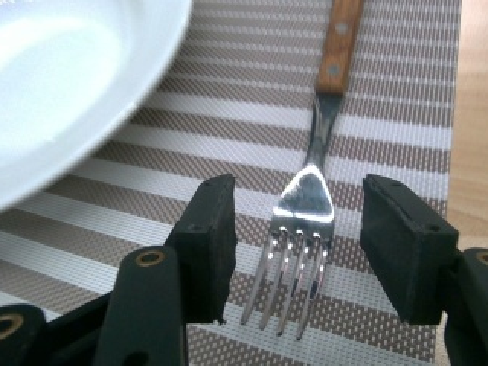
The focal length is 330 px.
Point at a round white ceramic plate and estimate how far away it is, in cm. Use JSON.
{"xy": [58, 63], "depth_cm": 19.1}
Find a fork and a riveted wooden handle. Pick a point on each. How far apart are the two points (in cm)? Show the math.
Fork: at (301, 226), depth ~ 12.9 cm
Riveted wooden handle: at (342, 37), depth ~ 15.9 cm
Gap in the image plane ~ 9.0 cm
Depth gap = 15.9 - 12.9 = 3.0 cm
Straight-line distance = sqrt(gap in the image plane**2 + depth gap**2) = sqrt(9.0**2 + 3.0**2) = 9.5 cm
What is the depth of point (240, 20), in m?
0.192
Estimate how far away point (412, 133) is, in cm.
14.1
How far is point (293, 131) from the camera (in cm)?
15.1
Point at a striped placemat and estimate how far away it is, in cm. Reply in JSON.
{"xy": [220, 122], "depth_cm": 16.0}
